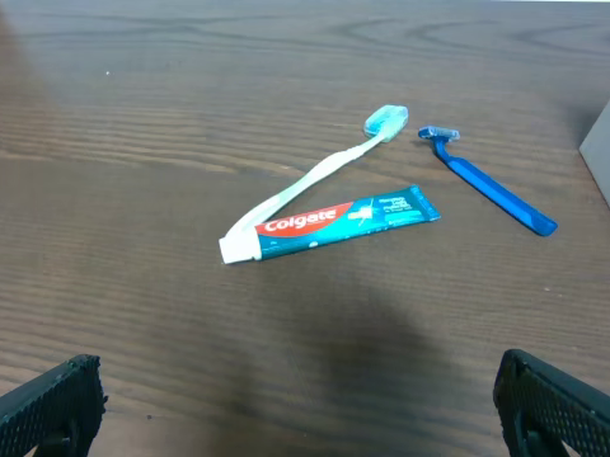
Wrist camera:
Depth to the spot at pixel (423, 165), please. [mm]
About 324 mm
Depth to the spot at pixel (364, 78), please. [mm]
About 407 mm
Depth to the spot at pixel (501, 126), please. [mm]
About 355 mm
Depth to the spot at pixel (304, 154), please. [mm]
About 333 mm
